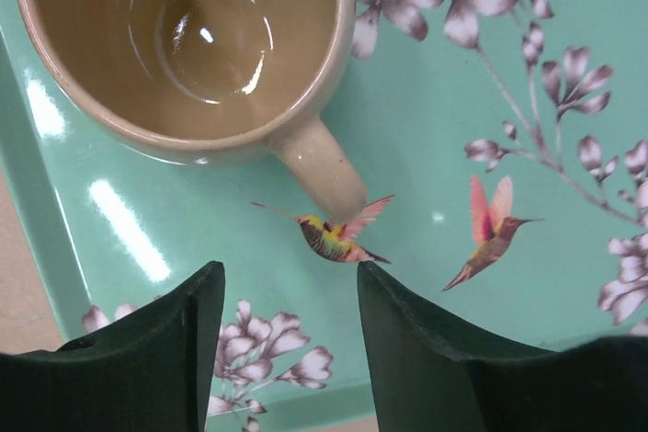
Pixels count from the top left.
**Question:** Measure the sideways offset of the handle located at column 311, row 153 from the jaws. (in centimetres)
**Answer:** 0.7 to the right

**Question:** remaining gripper advance to the handle located at column 311, row 153? (in centimetres)
**Answer:** 1.4

